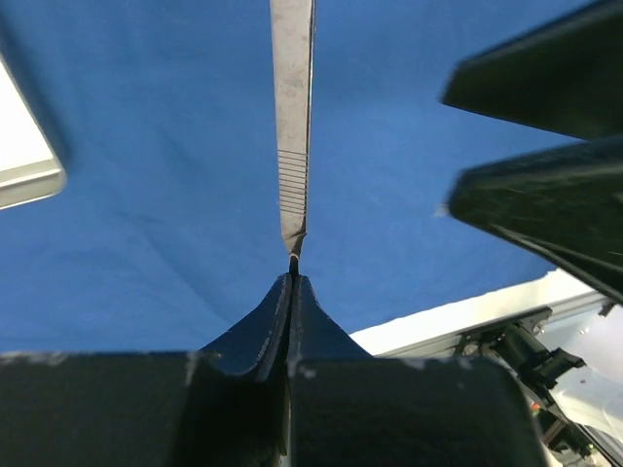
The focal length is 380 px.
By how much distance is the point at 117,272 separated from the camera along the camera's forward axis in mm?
286

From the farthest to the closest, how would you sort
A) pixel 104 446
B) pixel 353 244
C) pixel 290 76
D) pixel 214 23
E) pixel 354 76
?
pixel 353 244 → pixel 354 76 → pixel 214 23 → pixel 290 76 → pixel 104 446

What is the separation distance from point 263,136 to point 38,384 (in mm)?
255

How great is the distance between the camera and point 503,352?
0.611m

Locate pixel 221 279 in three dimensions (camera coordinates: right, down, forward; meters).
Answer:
(-0.076, 0.036, 0.330)

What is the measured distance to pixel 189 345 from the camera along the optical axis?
35.9 centimetres

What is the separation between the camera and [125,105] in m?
0.225

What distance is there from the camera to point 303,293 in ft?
0.391

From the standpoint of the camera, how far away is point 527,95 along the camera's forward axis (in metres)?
0.129

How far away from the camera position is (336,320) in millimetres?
428

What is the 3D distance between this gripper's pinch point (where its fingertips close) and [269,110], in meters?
0.157

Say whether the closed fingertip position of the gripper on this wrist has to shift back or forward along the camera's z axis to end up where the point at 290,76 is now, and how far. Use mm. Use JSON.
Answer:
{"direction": "back", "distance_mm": 49}

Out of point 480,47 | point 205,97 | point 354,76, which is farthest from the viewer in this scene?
point 480,47

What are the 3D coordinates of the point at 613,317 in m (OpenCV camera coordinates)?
(0.612, 0.160, 0.761)

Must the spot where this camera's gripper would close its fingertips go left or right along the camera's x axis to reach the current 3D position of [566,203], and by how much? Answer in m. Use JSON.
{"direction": "right", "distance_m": 0.064}

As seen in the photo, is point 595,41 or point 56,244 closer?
point 595,41

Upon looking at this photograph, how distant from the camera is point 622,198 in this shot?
0.083m

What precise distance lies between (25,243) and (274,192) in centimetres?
17.2

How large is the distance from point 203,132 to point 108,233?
98 mm

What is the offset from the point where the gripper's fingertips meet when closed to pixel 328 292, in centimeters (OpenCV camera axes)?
(2.5, 3.9, 24.6)

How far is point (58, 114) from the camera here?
0.704 feet

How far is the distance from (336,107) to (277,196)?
82 mm

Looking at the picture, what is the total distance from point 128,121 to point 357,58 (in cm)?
15.9

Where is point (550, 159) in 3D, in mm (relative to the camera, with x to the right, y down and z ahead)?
(55, -18, 86)

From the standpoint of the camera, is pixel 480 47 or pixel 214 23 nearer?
pixel 214 23

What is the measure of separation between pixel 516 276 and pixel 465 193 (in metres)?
0.507

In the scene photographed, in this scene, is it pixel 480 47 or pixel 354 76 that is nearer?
pixel 354 76
